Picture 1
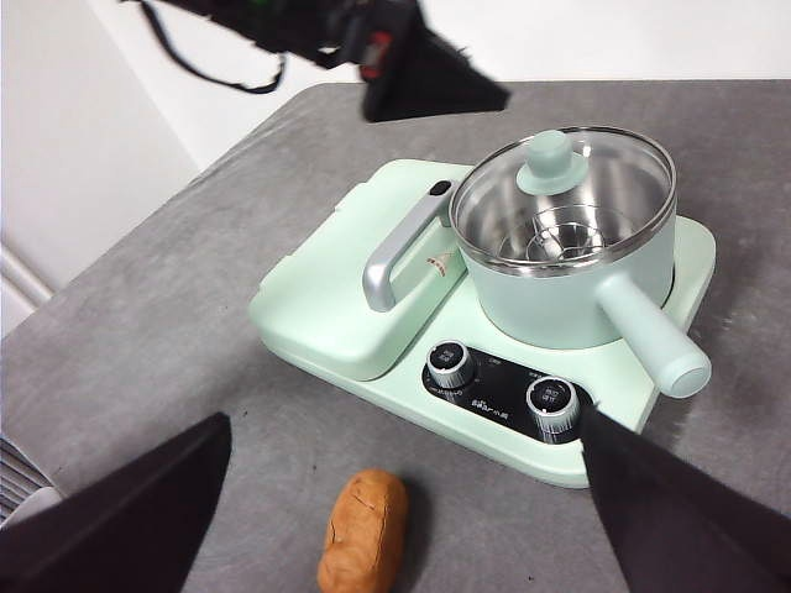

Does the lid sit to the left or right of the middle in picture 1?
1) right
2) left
1
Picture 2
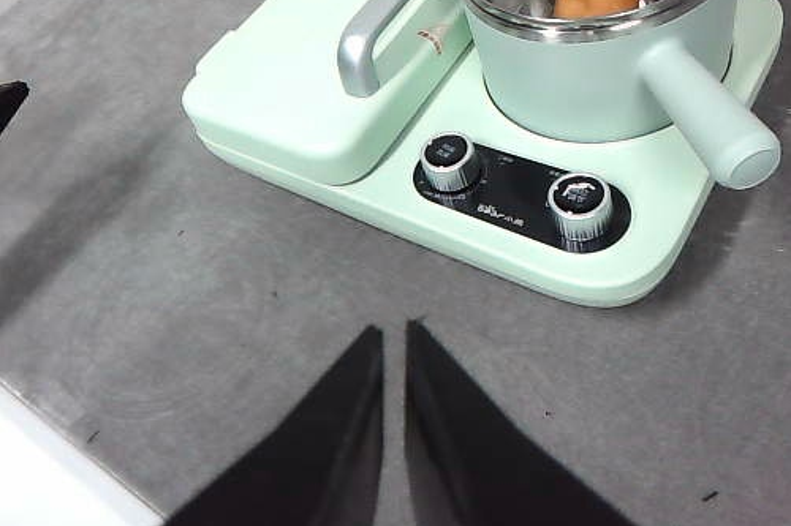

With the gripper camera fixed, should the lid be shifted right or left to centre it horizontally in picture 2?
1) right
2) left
1
